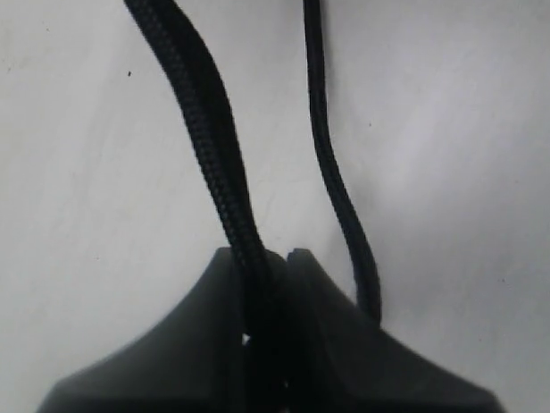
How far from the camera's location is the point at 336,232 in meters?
0.203

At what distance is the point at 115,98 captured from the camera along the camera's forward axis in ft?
0.829

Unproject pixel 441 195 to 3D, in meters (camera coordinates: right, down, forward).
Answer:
(0.070, -0.005, 0.186)

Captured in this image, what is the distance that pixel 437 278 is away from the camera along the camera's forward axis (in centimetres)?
18.7

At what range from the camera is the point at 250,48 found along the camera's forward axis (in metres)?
0.219

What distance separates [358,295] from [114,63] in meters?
0.187

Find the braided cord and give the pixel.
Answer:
(208,142)

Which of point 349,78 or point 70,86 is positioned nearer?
point 349,78

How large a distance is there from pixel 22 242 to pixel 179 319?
0.247 metres

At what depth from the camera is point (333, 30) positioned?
202mm

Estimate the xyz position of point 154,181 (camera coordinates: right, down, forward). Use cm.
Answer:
(-6.7, -1.4, 24.2)

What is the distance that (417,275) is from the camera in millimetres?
190

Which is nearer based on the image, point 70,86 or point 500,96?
point 500,96

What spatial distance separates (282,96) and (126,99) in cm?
9.7

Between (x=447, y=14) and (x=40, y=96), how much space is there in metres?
0.240

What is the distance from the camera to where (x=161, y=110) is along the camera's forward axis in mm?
241

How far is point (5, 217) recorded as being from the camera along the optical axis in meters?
0.289
